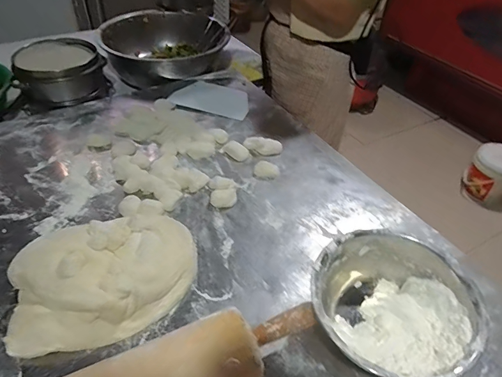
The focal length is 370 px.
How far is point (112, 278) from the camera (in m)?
0.47
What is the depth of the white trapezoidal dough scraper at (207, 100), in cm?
81.2
